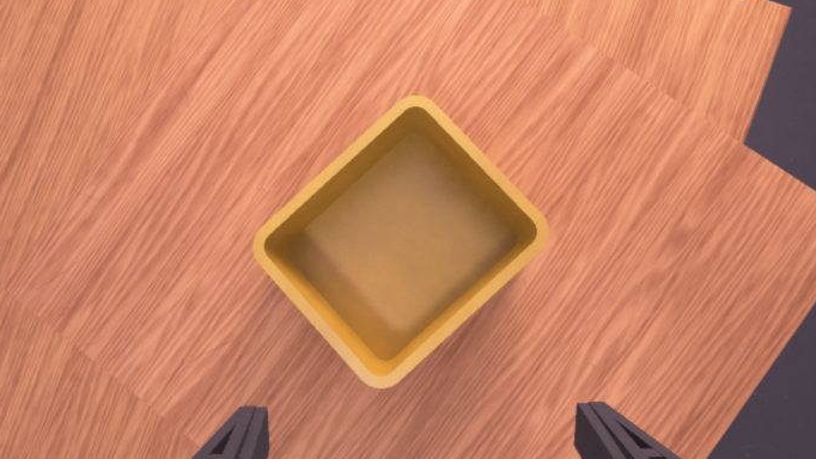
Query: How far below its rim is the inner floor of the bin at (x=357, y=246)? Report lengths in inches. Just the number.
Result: 2.3
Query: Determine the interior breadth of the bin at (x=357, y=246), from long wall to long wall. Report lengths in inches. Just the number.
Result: 3.8
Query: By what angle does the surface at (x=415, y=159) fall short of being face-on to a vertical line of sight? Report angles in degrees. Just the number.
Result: 0
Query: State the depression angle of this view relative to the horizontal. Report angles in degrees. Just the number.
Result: 85
